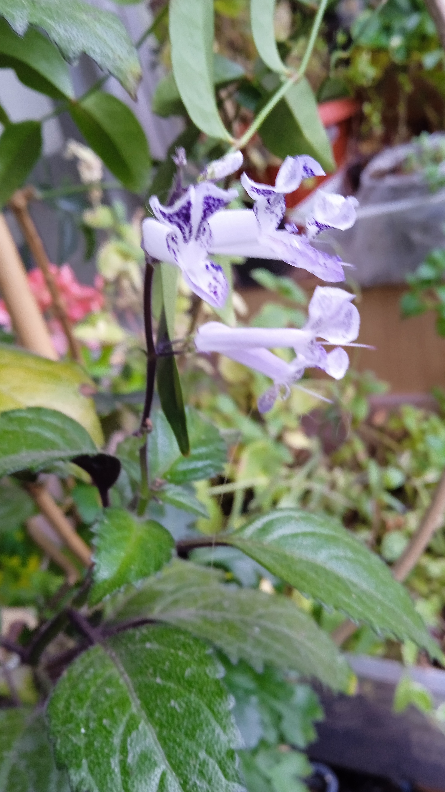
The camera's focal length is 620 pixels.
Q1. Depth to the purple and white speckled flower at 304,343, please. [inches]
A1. approx. 4.2 inches

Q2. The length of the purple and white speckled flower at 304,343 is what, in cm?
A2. approx. 2.8 centimetres

